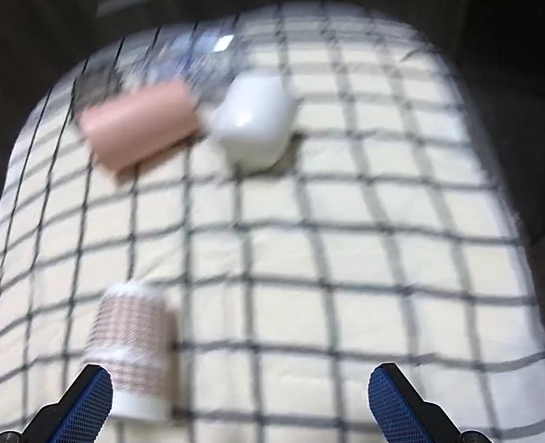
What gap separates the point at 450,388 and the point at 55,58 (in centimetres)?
123.1

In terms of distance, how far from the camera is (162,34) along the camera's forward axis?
1.524 ft

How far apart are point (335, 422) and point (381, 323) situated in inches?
3.00

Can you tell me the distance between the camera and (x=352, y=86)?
1.146 feet

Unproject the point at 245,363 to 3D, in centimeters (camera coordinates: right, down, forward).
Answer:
(-1.8, 9.9, 23.2)

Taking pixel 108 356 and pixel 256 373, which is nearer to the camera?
pixel 108 356

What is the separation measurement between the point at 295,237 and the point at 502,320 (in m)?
0.18

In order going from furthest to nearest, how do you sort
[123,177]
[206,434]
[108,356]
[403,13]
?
1. [403,13]
2. [123,177]
3. [206,434]
4. [108,356]

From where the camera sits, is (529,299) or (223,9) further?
(223,9)

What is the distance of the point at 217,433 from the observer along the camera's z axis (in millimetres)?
209

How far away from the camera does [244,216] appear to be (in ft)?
0.95

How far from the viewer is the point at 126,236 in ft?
0.98

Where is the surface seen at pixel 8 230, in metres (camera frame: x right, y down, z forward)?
(-0.310, -0.002, 0.330)

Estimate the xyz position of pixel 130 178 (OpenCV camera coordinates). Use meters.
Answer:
(-0.140, -0.046, 0.330)

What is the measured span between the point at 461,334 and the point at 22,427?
1.257ft

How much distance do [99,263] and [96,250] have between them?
0.049 ft

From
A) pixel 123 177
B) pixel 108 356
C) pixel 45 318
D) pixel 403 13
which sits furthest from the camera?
pixel 403 13

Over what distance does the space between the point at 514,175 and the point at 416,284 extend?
61.8 centimetres

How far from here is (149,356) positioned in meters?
0.20

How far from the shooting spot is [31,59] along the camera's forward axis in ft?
2.80

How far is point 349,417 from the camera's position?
205mm

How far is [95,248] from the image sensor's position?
0.30m
